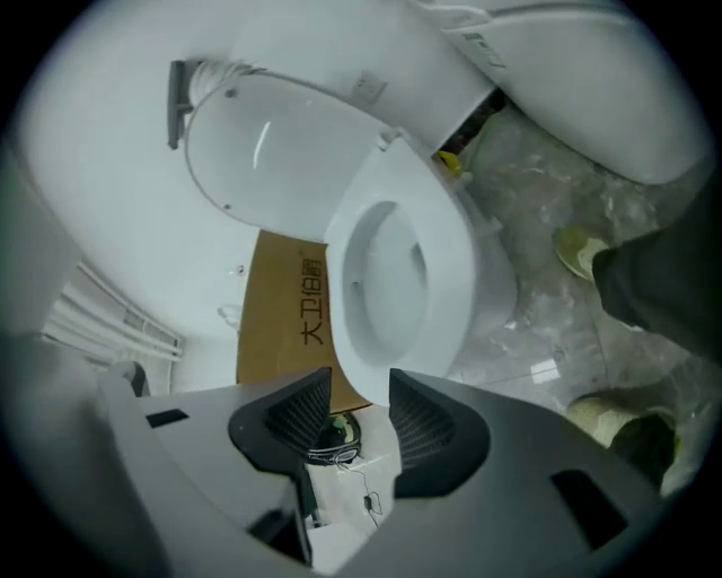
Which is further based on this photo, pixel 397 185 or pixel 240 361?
pixel 240 361

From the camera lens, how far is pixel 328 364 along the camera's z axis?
52.6 cm

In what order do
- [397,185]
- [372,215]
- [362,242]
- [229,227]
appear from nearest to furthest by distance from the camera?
1. [397,185]
2. [372,215]
3. [362,242]
4. [229,227]

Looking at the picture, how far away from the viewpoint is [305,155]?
0.921 ft

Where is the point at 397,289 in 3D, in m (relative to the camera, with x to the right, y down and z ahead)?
(0.098, 0.008, 0.451)

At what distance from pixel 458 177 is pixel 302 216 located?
0.586 meters

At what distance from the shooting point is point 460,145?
511 millimetres

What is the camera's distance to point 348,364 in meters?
0.345

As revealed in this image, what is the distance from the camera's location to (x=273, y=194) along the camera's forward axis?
0.352m

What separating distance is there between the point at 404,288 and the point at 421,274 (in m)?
0.058

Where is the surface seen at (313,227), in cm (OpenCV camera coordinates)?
(-13.4, -16.6, 45.4)

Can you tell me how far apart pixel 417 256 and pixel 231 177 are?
1.654ft

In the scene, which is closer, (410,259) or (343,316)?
(343,316)

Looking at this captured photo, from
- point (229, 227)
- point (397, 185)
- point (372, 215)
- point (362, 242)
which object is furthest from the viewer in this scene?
point (229, 227)

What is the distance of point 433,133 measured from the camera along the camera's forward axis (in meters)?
0.478

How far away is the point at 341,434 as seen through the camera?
0.862 meters

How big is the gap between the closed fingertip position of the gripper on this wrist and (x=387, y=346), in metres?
0.279

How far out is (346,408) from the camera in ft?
1.570

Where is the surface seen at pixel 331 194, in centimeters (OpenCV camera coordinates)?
(-7.0, -21.5, 36.9)

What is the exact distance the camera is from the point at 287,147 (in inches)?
10.27

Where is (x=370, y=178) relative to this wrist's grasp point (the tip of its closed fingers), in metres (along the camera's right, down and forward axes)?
(0.025, -0.258, 0.187)

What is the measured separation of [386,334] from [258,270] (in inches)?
19.11

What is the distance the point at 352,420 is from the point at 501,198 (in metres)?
1.346

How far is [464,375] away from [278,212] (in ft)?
2.387

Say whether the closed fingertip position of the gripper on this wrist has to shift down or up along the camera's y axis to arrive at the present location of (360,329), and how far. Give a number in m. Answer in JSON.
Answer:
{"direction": "down", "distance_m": 0.045}

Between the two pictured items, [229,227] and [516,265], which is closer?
[516,265]

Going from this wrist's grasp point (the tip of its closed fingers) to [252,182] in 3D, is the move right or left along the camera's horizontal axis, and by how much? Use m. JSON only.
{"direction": "left", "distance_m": 0.241}
